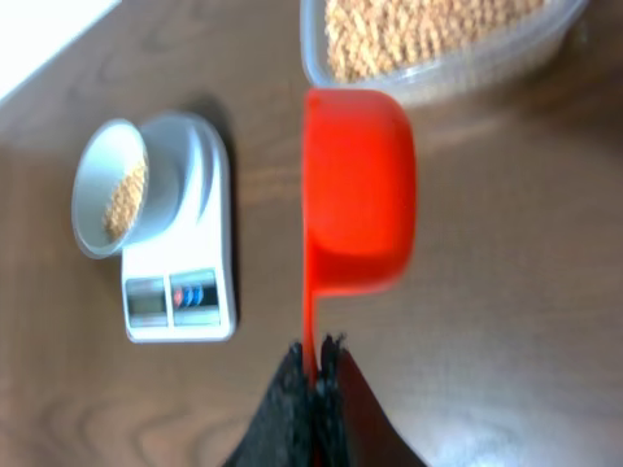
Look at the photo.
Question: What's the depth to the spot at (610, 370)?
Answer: Around 8.8in.

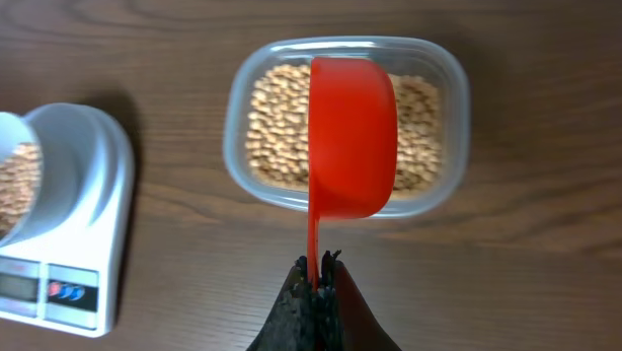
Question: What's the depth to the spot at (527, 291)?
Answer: Around 9.5in.

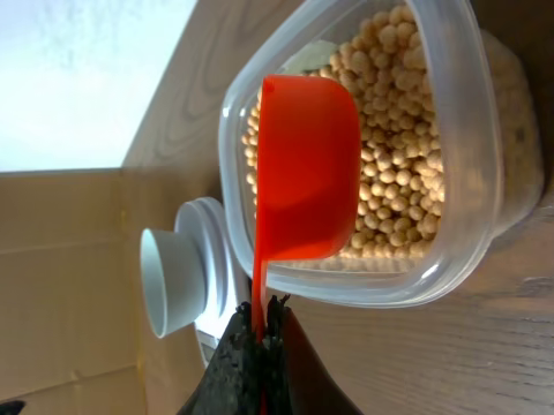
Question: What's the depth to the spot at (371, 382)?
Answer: Around 9.6in.

